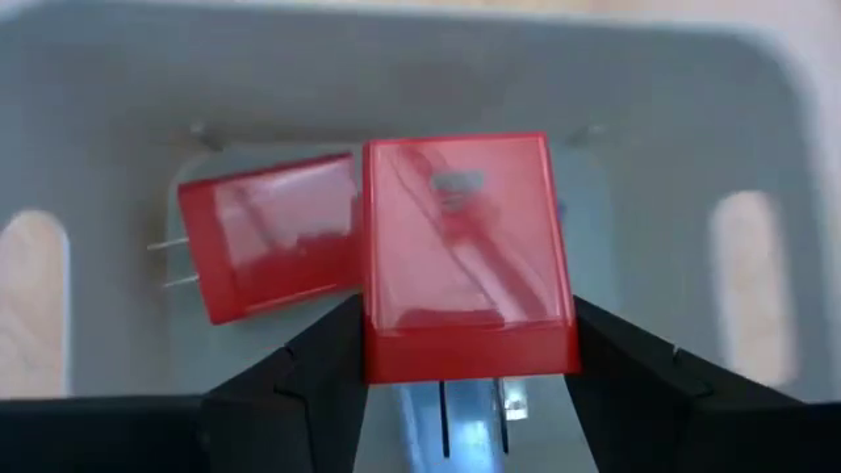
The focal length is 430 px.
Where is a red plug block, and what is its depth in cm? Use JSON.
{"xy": [270, 217], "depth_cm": 14.8}
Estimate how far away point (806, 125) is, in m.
0.119
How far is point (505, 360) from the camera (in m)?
0.086
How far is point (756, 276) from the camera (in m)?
0.210
